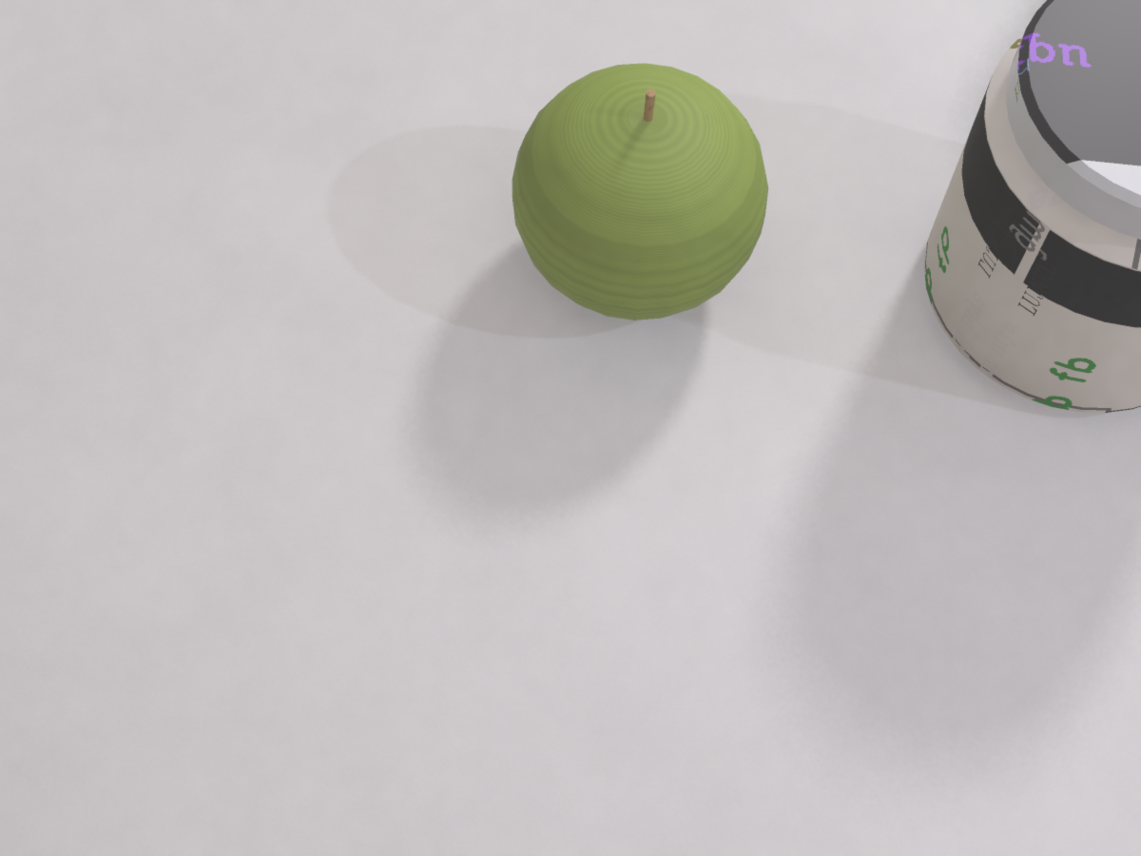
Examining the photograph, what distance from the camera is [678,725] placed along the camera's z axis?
1.371 ft

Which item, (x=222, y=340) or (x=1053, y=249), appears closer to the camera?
(x=1053, y=249)

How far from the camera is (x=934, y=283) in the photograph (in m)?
0.468

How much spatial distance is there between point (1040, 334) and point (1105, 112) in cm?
6.5

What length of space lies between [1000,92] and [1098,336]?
0.225 ft

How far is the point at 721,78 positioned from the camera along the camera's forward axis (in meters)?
0.518

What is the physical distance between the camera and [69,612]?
0.427m

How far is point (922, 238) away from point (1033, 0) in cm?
10.7

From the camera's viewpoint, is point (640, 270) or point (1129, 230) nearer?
point (1129, 230)

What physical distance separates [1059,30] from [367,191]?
20.6cm

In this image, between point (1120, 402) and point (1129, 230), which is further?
point (1120, 402)

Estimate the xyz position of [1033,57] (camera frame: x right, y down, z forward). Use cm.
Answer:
(11.5, -9.2, 40.1)

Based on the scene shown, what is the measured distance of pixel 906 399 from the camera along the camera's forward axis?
1.526 ft

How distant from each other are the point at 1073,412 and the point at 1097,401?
0.013 meters

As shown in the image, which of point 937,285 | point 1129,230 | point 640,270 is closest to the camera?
point 1129,230

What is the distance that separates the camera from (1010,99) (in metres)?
0.407

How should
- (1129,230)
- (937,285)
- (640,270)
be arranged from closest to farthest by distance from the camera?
1. (1129,230)
2. (640,270)
3. (937,285)

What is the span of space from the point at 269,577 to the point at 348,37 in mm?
188

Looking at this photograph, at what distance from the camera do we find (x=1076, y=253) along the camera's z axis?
40.1 cm

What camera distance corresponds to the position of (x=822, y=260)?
1.597 feet

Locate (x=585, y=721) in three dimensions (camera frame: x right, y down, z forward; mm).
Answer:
(4, 76, 417)

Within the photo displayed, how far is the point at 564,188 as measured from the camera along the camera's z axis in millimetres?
428

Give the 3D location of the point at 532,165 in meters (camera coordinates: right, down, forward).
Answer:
(-0.010, -0.071, 0.436)
